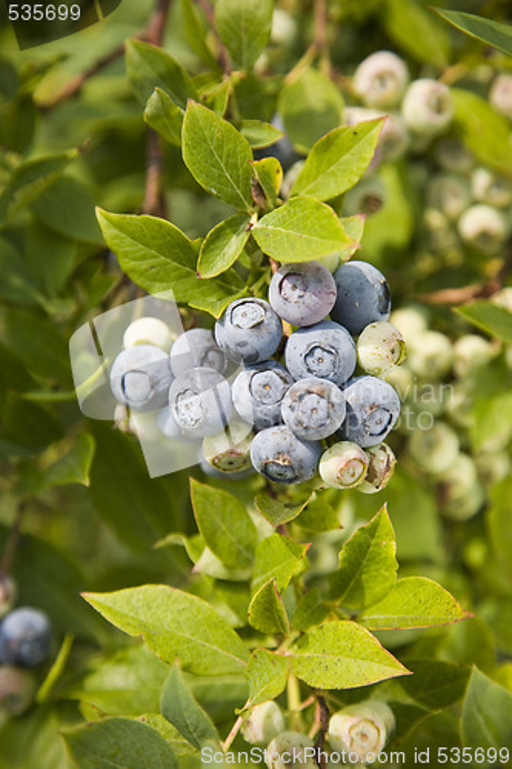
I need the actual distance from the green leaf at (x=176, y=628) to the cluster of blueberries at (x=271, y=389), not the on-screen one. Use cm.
5.8 centimetres
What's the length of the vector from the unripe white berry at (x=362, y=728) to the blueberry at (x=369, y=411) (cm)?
7.1 centimetres
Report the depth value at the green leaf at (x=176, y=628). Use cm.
23.2 centimetres
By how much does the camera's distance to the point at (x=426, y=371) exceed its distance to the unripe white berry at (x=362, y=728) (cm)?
7.4 centimetres
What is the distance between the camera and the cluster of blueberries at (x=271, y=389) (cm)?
21.3 centimetres
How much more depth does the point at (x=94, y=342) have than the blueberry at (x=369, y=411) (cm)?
4.7 centimetres
